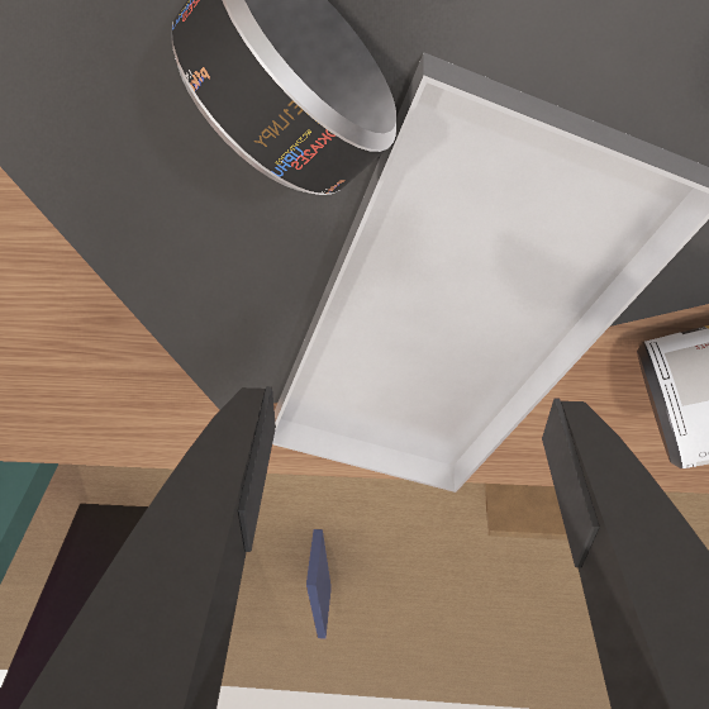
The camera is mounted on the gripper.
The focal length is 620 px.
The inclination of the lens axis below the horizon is 44°.
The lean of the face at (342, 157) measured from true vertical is 54°.
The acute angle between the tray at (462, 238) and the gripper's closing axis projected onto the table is 71°.
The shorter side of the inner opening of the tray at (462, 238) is 5.6 inches.
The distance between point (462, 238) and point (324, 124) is 5.6 inches.
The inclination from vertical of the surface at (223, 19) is 43°.
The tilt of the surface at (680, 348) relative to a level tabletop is 80°.
